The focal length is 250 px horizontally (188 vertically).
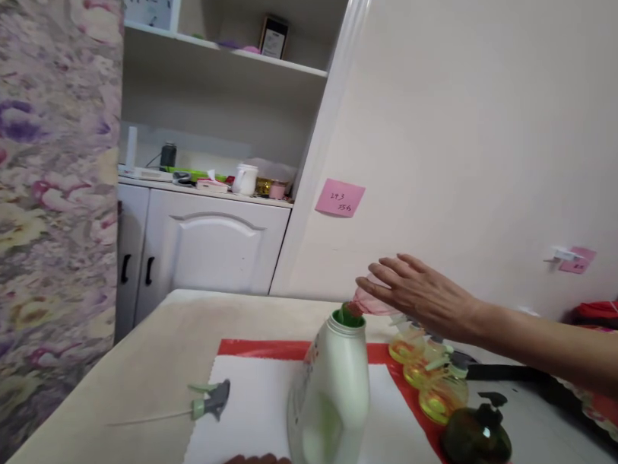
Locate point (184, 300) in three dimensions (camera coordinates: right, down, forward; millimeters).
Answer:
(-371, 269, 765)

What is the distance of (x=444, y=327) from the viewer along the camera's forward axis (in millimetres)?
260

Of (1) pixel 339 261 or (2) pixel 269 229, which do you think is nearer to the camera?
(2) pixel 269 229

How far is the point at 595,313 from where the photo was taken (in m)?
1.07

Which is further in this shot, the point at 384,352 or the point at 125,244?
the point at 125,244

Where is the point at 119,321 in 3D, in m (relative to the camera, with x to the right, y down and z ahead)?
(-0.659, 0.408, 0.903)

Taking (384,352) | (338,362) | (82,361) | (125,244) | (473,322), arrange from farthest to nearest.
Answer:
1. (125,244)
2. (384,352)
3. (82,361)
4. (338,362)
5. (473,322)

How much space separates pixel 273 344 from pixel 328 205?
0.53 m

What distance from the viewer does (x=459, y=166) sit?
2.537ft

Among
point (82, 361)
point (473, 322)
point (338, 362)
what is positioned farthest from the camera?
point (82, 361)

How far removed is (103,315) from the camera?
1.670 ft

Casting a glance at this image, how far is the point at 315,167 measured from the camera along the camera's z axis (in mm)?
735

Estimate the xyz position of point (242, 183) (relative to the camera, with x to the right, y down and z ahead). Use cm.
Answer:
(-21.7, -21.1, 80.2)

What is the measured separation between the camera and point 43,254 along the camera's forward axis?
422mm

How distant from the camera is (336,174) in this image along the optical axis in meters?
0.75

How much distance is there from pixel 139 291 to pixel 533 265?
5.086 feet

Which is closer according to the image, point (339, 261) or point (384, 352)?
point (384, 352)

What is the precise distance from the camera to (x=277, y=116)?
110.6cm

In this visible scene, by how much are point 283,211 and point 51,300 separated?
558 millimetres

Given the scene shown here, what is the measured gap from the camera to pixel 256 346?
0.62 m

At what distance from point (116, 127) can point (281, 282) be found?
0.71 metres

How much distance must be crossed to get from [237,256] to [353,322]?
55.0 cm

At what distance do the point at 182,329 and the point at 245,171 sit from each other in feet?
1.98
